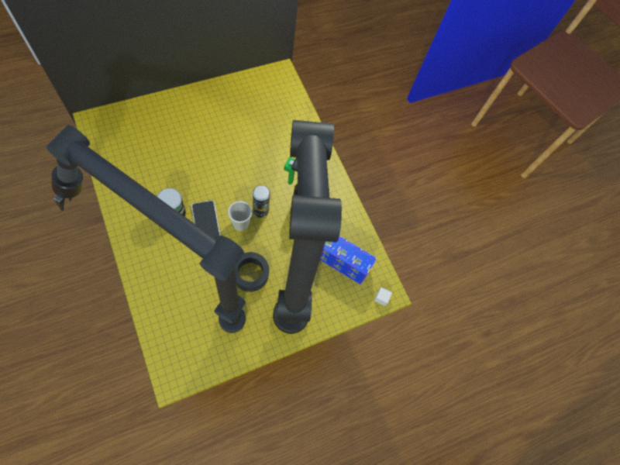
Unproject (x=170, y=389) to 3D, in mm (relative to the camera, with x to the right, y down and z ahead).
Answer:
(-390, 440, 1350)

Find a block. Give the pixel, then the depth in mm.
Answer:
(383, 296), 1483 mm

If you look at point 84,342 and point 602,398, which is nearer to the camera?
point 84,342

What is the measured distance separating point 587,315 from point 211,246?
6.638ft

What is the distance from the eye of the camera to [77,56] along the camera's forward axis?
1457mm

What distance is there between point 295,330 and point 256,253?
0.26 m

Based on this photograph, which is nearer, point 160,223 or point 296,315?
point 160,223

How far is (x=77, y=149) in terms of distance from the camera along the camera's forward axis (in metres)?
1.02

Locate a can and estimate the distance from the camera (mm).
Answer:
(261,201), 1464 mm

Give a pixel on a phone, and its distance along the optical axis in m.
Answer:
[206,217], 1.552 m

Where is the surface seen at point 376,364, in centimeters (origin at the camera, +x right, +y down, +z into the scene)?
(28.2, 56.3, 205.4)

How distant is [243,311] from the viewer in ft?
4.67

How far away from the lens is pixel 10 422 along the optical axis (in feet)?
5.98

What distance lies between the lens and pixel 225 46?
5.447 ft

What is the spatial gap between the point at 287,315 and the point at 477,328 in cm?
119.3

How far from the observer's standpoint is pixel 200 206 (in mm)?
1565

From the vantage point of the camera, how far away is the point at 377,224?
7.585 feet

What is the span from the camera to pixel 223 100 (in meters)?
1.75

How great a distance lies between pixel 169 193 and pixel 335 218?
75.0cm
